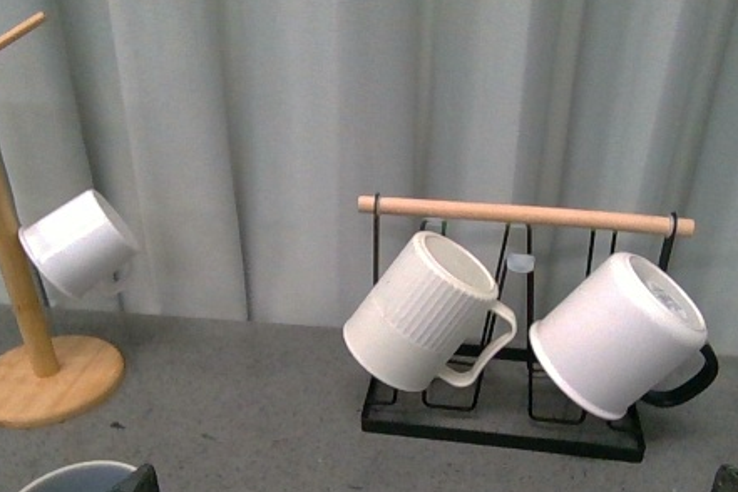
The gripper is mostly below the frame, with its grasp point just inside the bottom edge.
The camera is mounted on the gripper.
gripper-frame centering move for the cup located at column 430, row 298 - right 35 mm, down 142 mm
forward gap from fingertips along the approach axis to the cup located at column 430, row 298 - 338 mm
